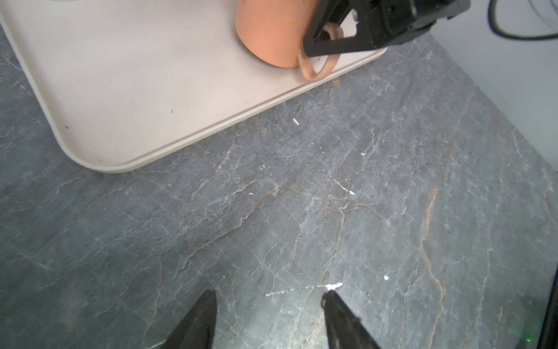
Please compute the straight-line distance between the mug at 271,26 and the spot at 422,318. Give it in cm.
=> 28.3 cm
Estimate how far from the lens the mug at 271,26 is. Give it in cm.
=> 19.3 cm
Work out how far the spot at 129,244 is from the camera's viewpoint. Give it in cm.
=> 14.1 cm
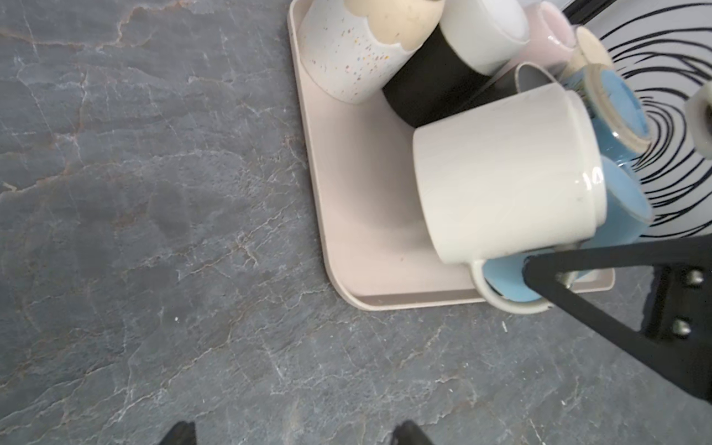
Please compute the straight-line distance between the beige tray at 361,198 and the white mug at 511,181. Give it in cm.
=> 12.3 cm
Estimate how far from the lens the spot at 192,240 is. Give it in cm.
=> 21.3 cm
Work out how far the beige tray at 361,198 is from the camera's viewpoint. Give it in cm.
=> 30.2 cm
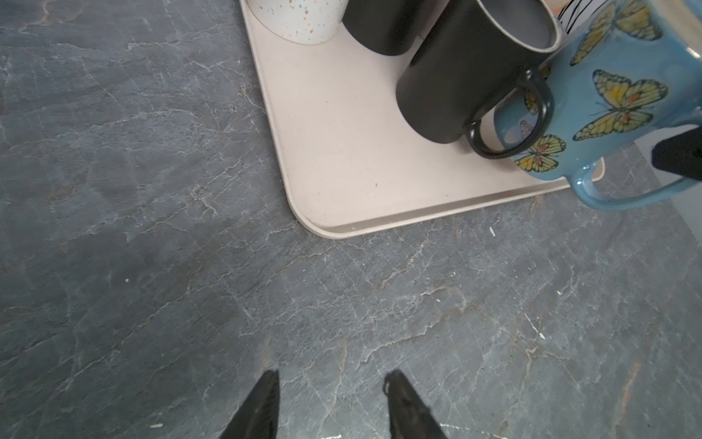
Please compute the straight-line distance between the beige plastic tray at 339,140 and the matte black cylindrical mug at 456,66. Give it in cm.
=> 10.0 cm
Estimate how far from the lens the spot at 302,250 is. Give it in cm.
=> 19.2 cm
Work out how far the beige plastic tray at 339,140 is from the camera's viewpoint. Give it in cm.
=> 23.0 cm
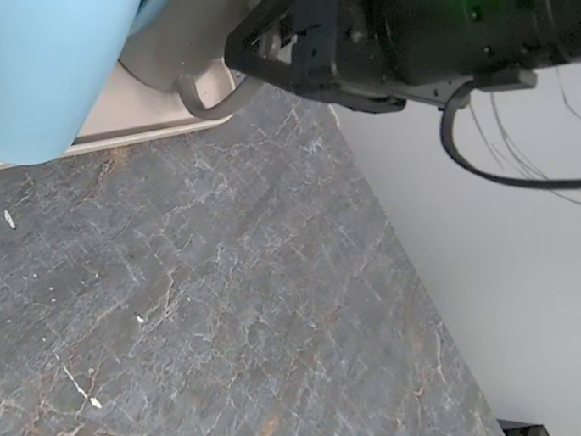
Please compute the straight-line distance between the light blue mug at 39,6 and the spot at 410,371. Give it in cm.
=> 36.2 cm
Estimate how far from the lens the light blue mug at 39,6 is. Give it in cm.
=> 18.9 cm
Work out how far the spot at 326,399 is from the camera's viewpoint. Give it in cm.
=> 37.4 cm
